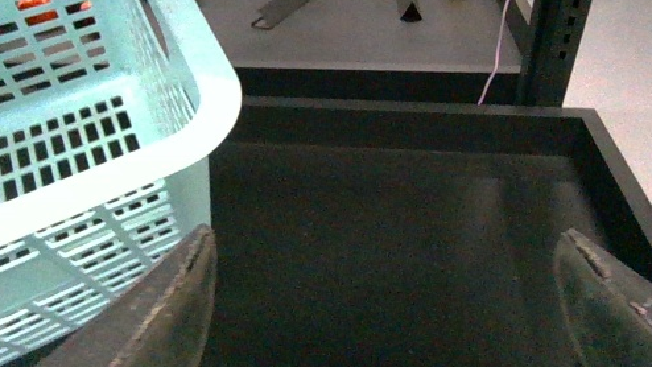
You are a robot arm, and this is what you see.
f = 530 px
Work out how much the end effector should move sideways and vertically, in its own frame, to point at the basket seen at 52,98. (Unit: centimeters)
It's 25.3 cm to the left and 12.8 cm down in the gripper's frame.
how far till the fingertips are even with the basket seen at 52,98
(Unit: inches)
Approximately 12.4 in.
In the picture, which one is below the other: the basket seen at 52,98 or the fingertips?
The fingertips appear below the basket seen at 52,98 in the picture.
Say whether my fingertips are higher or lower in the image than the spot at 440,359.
In the image, the fingertips appear higher than the spot at 440,359.
